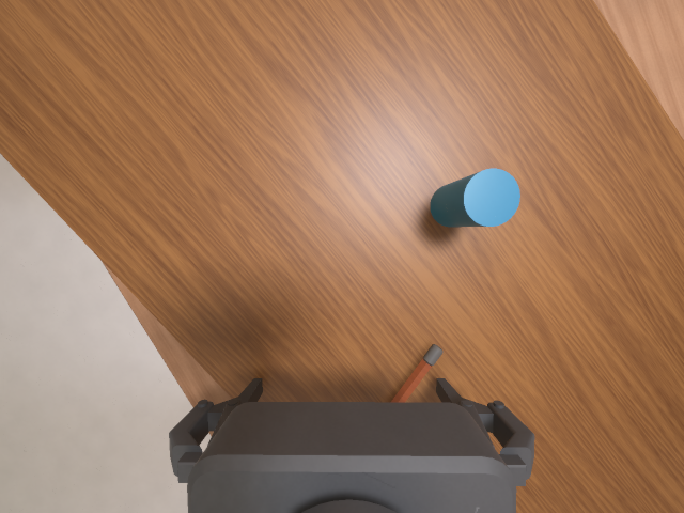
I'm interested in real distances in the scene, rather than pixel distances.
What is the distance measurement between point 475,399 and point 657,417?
11.9cm

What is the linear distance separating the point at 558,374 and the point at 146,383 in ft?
3.52

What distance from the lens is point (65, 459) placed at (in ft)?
2.91

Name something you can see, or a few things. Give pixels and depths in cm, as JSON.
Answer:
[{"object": "cylinder", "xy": [477, 200], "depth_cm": 11.7}]

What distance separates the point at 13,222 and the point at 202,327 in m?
1.10

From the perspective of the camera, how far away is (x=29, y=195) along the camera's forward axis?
31.52 inches

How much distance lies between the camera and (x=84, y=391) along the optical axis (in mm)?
866

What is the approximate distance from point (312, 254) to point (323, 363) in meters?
0.07

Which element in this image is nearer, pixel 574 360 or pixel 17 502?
pixel 574 360

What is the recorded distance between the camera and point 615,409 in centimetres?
17.4

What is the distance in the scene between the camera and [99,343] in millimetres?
851

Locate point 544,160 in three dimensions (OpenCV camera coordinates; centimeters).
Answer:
(11.5, -5.5, 15.7)

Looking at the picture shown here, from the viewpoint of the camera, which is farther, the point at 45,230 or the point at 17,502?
the point at 17,502

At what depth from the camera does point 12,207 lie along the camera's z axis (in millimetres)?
803

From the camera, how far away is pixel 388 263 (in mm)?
161

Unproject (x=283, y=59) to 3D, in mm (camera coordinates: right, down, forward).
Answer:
(-31, -106, 148)

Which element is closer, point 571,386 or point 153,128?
point 153,128

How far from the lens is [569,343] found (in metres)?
0.17
